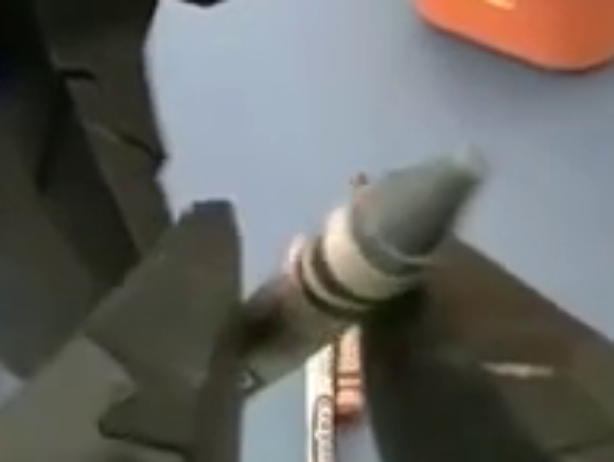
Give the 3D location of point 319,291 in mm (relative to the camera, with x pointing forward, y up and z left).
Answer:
(90, -5, -1)

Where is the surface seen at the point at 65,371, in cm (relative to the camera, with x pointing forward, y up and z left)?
(7.0, -0.9, 1.6)

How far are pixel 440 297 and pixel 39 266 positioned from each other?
0.227ft

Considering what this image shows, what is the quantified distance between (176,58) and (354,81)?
0.264ft

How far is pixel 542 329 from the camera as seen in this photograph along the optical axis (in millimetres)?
79

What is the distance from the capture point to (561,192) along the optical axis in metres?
0.363

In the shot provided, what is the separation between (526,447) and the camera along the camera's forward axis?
6.8cm

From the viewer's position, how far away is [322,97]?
40.7 centimetres

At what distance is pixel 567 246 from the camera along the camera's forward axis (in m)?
0.352

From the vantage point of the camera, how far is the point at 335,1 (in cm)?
43.7

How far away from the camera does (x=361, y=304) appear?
8.9cm

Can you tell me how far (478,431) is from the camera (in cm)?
7.6

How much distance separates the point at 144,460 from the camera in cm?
6.1

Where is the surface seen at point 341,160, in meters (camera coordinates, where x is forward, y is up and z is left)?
(0.388, 0.027, -0.012)
